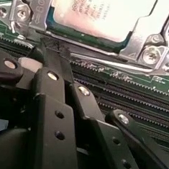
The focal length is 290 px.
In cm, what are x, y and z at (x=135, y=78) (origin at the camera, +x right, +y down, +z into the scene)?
(2.7, -0.4, 16.5)

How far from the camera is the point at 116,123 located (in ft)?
0.395

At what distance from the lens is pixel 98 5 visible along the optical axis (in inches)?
5.45

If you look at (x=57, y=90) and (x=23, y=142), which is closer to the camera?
(x=23, y=142)

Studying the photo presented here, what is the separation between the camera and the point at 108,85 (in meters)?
0.167

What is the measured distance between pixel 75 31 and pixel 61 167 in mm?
89

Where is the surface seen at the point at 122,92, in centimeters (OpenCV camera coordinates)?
(2.1, 0.4, 16.9)

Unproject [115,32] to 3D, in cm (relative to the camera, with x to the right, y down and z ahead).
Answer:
(1.5, -2.6, 14.5)

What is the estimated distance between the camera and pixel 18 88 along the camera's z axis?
0.351 ft

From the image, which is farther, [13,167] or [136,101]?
[136,101]

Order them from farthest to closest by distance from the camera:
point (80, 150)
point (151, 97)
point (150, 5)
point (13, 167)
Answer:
point (151, 97) → point (150, 5) → point (80, 150) → point (13, 167)

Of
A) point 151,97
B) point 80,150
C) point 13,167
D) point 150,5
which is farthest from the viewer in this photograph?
point 151,97

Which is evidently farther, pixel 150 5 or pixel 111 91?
pixel 111 91

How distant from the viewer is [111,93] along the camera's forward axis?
170mm

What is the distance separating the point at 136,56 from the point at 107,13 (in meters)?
0.027

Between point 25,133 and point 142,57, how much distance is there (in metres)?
0.086

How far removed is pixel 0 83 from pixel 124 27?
7.0cm

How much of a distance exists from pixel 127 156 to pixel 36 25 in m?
0.085

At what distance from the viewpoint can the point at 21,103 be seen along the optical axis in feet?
0.360

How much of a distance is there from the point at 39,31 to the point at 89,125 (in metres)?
0.067

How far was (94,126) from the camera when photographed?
10.3 centimetres

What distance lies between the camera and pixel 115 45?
0.152m

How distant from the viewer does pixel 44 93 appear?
3.97 inches
